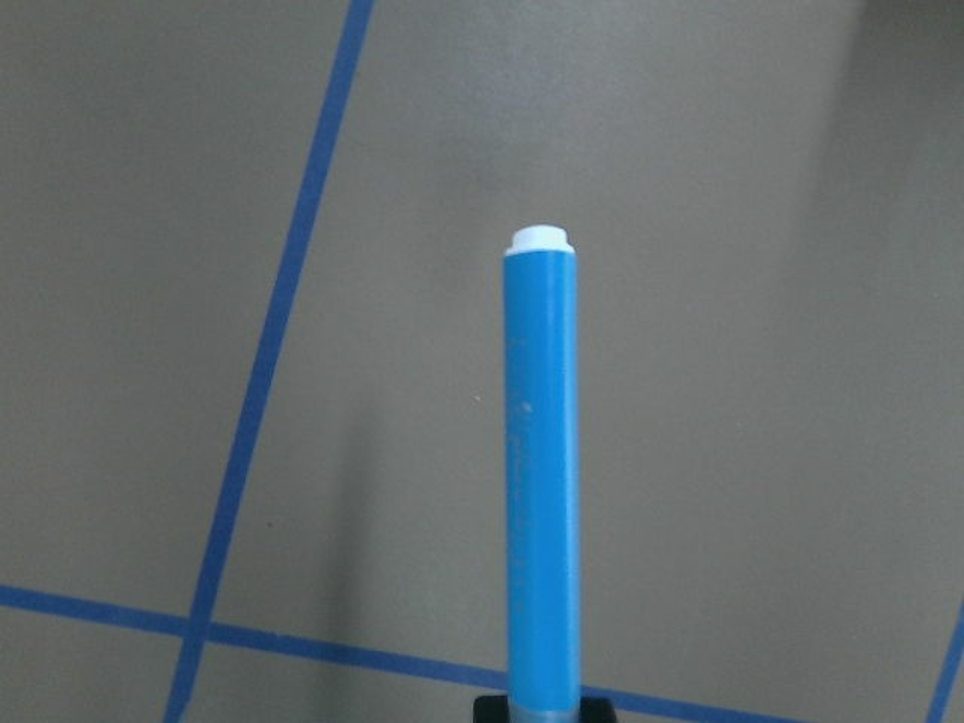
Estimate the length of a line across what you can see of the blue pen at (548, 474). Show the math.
Physical size ≈ 1.4 cm
Endpoints: (507, 474), (577, 474)
Size in pixels = 577 - 507 = 70 px
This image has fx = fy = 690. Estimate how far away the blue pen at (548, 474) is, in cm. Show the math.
Distance = focal length × physical size / size in pixels = 690 × 1.4 / 70 = 13.8 cm
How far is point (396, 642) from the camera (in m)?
0.35
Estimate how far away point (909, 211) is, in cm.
35.4
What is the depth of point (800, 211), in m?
0.35
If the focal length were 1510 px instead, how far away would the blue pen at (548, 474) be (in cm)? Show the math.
Distance = focal length × physical size / size in pixels = 1510 × 1.4 / 70 = 30.2 cm
